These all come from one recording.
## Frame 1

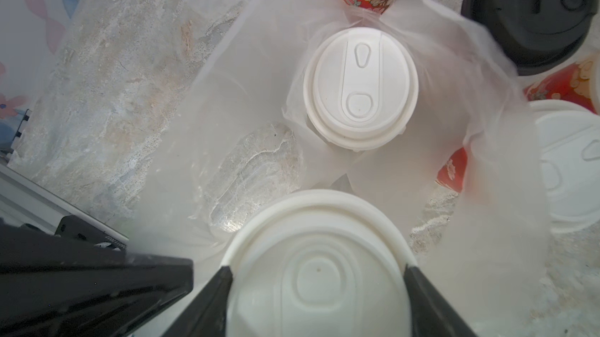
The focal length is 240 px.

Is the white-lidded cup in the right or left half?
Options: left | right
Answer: right
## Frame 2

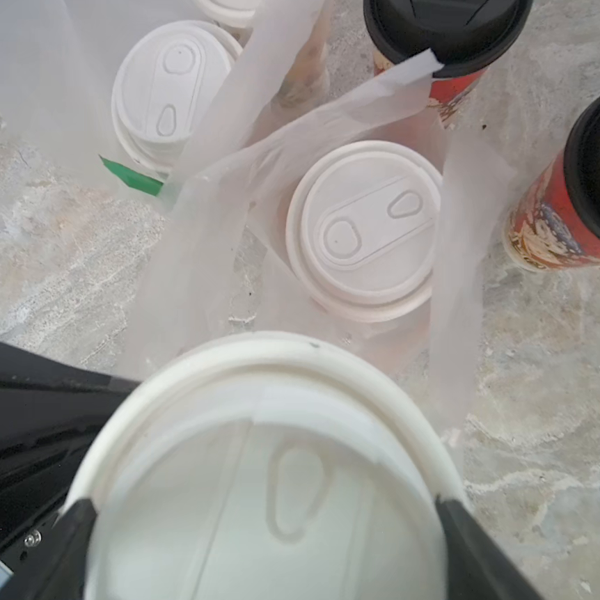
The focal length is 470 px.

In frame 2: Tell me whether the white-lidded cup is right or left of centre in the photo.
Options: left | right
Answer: left
